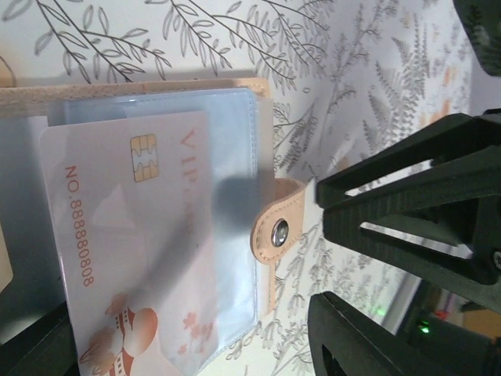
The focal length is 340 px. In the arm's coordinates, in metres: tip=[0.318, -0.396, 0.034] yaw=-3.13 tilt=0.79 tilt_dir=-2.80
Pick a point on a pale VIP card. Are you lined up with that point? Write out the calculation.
Pale VIP card: at (128, 182)
Spot straight below the gripper: (185, 297)
Error right in the image ≈ -0.018 m
Error up in the image ≈ 0.038 m
Image right, in the arm's axes = (cos(yaw), sin(yaw)) = (cos(-3.13), sin(-3.13)) = (-1.000, -0.012)
Image up, in the arm's axes = (-sin(yaw), cos(yaw)) = (0.012, -1.000)
Move = error right × image right + error up × image up = -0.018 × (-1.000, -0.012) + 0.038 × (0.012, -1.000) = (0.018, -0.038) m
Target = tip + move = (0.318, -0.396) + (0.018, -0.038) = (0.336, -0.434) m
Distance to move = √(0.018² + (-0.038)²) = 0.042 m
Lined up (within 0.02 m)? 0.042 ≥ 0.02, so no
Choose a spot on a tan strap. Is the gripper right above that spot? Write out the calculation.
Tan strap: at (285, 209)
Spot straight below the gripper: (185, 297)
Error right in the image ≈ 0.038 m
Error up in the image ≈ 0.022 m
Image right, in the arm's axes = (cos(yaw), sin(yaw)) = (cos(-3.13), sin(-3.13)) = (-1.000, -0.012)
Image up, in the arm's axes = (-sin(yaw), cos(yaw)) = (0.012, -1.000)
Move = error right × image right + error up × image up = 0.038 × (-1.000, -0.012) + 0.022 × (0.012, -1.000) = (-0.038, -0.022) m
Target = tip + move = (0.318, -0.396) + (-0.038, -0.022) = (0.280, -0.418) m
Distance to move = √((-0.038)² + (-0.022)²) = 0.044 m
Lined up (within 0.02 m)? 0.044 ≥ 0.02, so no
